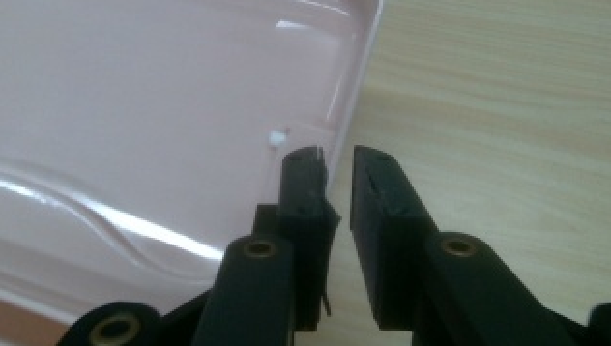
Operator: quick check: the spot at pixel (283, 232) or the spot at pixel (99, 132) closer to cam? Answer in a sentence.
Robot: It looks like the spot at pixel (283, 232) is nearer.
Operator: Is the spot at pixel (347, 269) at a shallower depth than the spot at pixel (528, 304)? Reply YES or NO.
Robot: NO.
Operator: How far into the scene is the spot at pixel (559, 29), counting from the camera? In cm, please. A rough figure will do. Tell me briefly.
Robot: 26 centimetres, roughly.
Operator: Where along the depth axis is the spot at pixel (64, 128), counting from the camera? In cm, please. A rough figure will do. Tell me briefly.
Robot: 18 centimetres or so.
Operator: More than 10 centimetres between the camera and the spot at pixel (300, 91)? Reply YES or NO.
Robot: YES.
